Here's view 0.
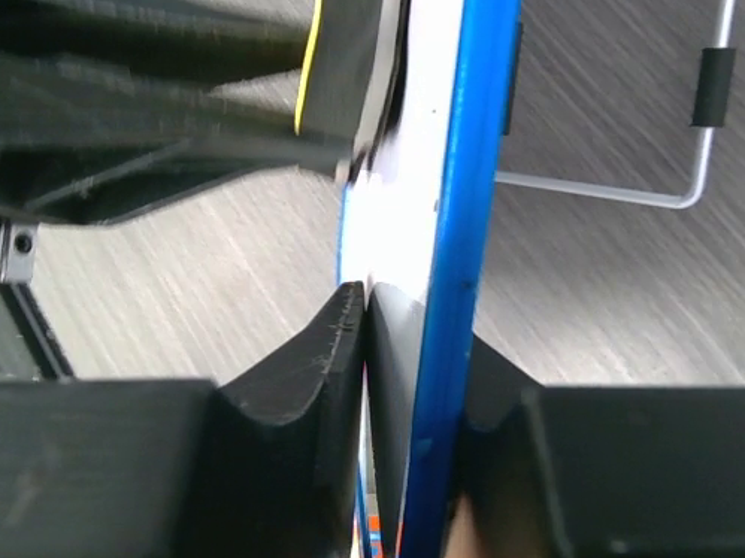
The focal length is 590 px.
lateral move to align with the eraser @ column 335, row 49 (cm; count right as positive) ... -1.0
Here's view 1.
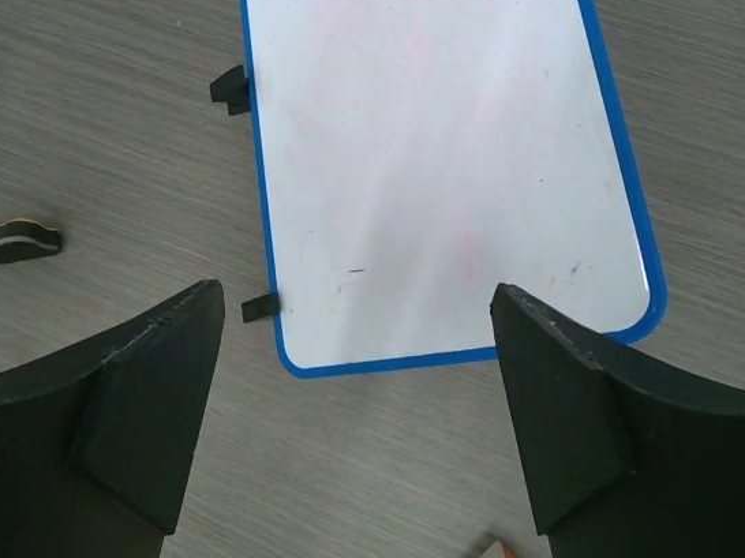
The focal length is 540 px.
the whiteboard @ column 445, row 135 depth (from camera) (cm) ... 26.5
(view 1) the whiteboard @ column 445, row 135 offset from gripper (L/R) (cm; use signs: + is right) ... +4.2
